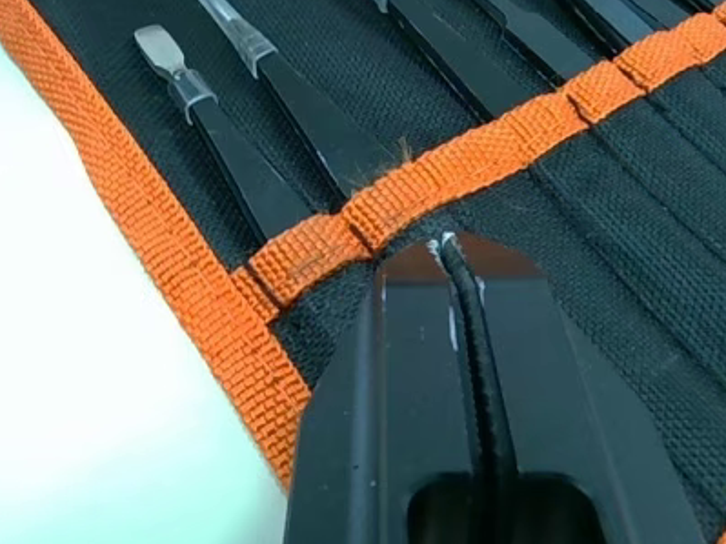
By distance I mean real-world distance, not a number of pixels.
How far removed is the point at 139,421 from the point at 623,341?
7.1 cm

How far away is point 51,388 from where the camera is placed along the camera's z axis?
102 millimetres

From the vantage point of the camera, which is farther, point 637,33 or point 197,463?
point 637,33

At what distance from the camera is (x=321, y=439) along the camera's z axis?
66 mm

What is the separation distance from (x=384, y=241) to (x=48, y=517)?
0.194ft

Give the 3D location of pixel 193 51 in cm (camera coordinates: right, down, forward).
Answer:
(-3.2, -4.1, 13.1)

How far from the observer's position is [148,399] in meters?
0.102

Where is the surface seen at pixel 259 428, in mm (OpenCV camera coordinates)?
(-14, 21, 100)

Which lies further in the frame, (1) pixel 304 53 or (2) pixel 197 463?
(1) pixel 304 53

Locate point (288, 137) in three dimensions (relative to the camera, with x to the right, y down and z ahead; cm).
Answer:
(-1.3, -2.4, 12.6)

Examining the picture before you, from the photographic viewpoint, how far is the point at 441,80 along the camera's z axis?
0.436 ft

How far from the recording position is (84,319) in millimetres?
107

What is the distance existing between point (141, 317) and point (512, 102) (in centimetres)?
7.5

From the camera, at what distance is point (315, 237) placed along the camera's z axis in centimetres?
11.1

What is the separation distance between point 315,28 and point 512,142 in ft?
0.151

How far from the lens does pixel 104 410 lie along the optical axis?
0.101m

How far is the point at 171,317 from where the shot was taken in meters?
0.107

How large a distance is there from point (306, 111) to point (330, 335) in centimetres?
4.4

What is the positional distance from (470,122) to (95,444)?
0.262 feet

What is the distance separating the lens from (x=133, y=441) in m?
0.100
